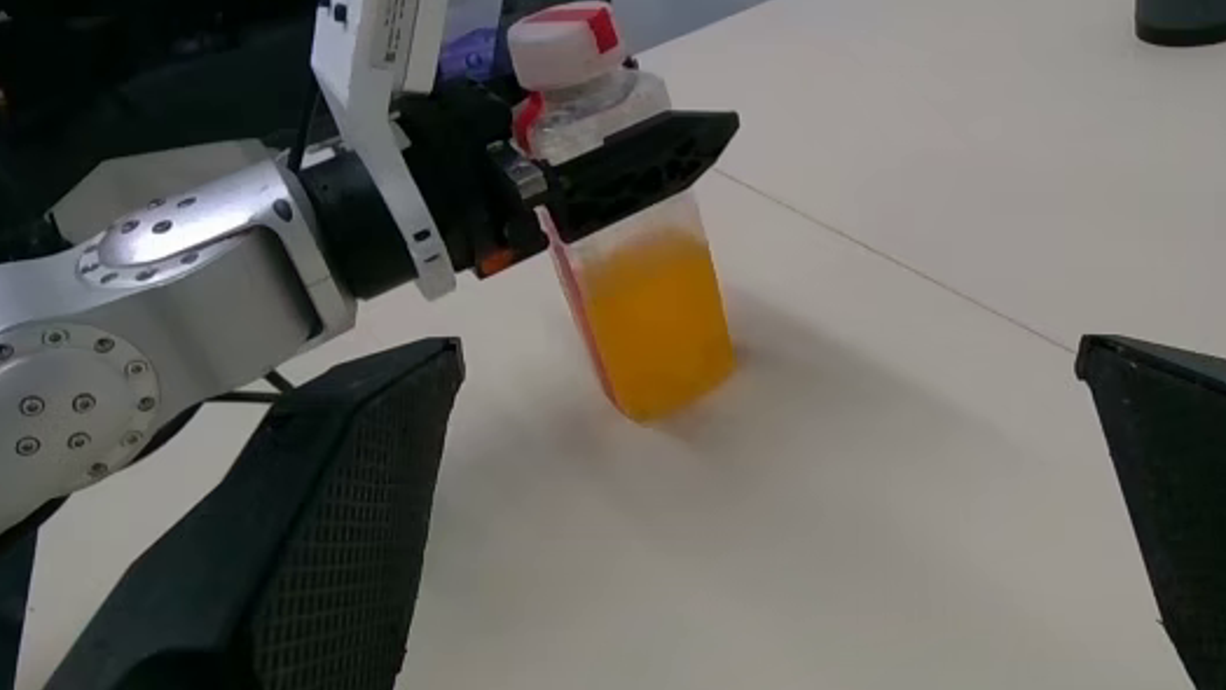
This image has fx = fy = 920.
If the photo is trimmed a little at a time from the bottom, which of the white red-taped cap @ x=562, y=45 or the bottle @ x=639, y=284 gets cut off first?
the bottle
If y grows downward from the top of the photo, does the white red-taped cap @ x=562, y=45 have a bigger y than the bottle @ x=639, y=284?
no
